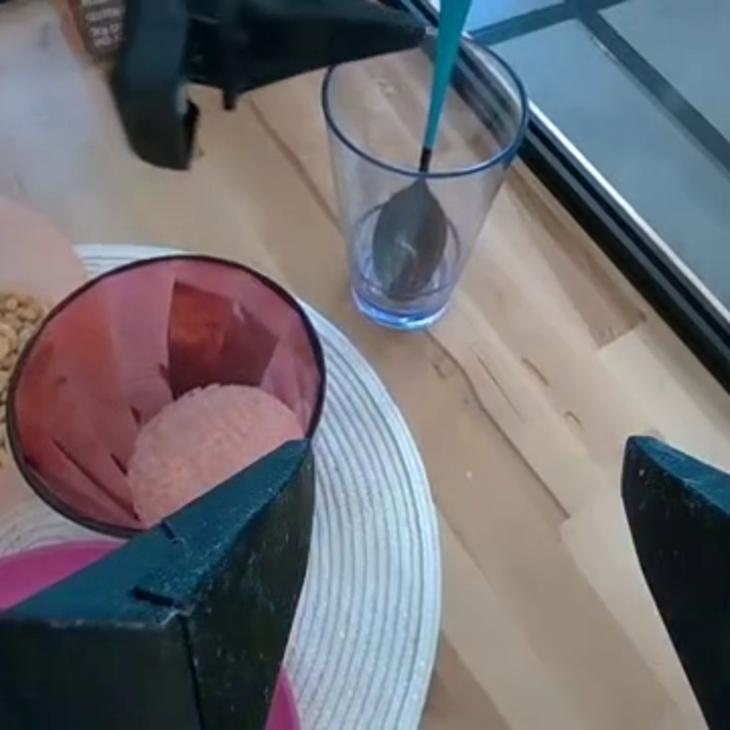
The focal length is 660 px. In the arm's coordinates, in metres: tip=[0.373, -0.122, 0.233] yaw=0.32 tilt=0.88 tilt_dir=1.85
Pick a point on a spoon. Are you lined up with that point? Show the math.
Spoon: pixel (410, 234)
Where the gripper would land if lowered vertically: (425, 646)
Gap right in the picture ~ -0.012 m
Gap up in the picture ~ 0.157 m
Picture right, in the arm's axes = (cos(yaw), sin(yaw)) = (cos(0.32), sin(0.32)) = (0.949, 0.315)
Picture up, in the arm's axes = (-sin(yaw), cos(yaw)) = (-0.315, 0.949)
Move = gap right * picture right + gap up * picture up = -0.012 * (0.949, 0.315) + 0.157 * (-0.315, 0.949) = (-0.061, 0.145) m
New position = tip + move = (0.373, -0.122) + (-0.061, 0.145) = (0.312, 0.023) m
Length of the move = sqrt((-0.061)**2 + 0.145**2) = 0.157 m
Lined up (within 0.02 m)? 0.157 >= 0.02, so no
